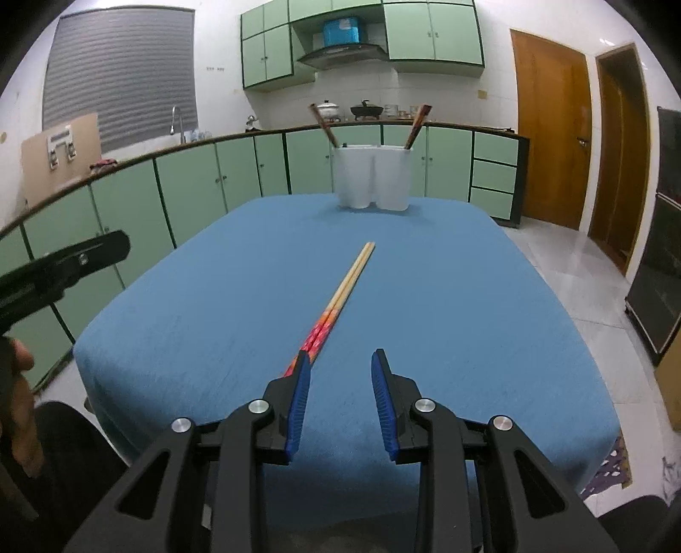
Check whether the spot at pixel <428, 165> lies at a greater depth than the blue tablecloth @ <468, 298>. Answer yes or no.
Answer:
yes
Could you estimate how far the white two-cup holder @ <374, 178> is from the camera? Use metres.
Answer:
0.466
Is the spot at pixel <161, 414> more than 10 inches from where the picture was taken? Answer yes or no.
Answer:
no
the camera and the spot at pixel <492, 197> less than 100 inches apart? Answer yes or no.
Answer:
yes
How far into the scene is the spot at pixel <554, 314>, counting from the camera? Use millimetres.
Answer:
206
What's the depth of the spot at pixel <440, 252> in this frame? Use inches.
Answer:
12.9
